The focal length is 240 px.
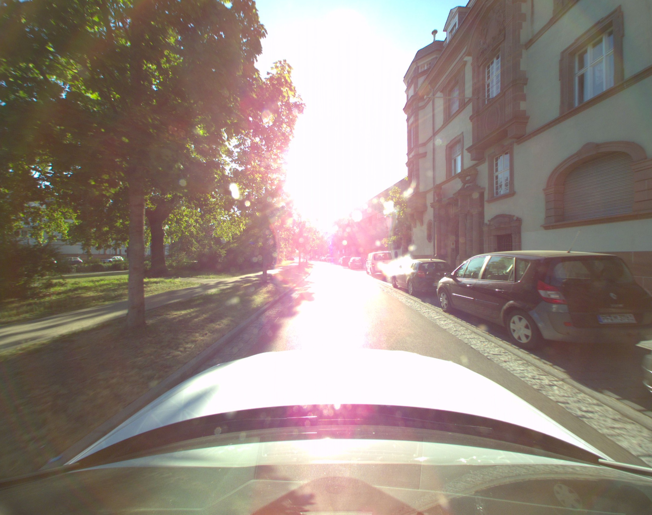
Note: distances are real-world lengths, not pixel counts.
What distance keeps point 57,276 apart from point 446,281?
1164cm

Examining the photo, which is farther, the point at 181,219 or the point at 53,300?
the point at 181,219

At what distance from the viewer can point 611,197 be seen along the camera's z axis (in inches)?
327

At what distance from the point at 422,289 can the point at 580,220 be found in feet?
20.1

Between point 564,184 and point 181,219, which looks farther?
point 181,219

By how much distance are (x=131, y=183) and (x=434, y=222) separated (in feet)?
61.9

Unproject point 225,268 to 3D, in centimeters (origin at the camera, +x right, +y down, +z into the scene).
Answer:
(-887, 101, 2061)

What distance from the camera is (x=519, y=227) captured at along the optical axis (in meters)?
11.4

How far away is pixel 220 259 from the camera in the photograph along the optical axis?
1929 centimetres

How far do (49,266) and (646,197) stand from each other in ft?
57.1

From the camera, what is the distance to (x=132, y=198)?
4114 millimetres

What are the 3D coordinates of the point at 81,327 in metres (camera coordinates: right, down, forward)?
(-4.84, 1.36, 4.73)

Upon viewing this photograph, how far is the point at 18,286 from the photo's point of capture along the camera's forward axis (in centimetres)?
688

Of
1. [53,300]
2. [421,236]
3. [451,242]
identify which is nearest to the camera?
[53,300]

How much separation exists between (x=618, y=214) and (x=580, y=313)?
23.7ft

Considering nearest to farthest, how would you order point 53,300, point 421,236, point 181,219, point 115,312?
point 115,312 < point 53,300 < point 181,219 < point 421,236

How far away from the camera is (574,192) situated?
31.0 ft

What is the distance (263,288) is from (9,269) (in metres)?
7.00

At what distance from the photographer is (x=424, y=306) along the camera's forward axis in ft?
24.4

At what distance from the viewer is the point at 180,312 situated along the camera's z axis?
582 cm

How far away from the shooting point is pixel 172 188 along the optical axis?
435 centimetres

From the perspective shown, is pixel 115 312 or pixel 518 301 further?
pixel 115 312

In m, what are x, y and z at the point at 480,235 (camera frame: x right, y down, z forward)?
(8.83, -1.19, 14.34)
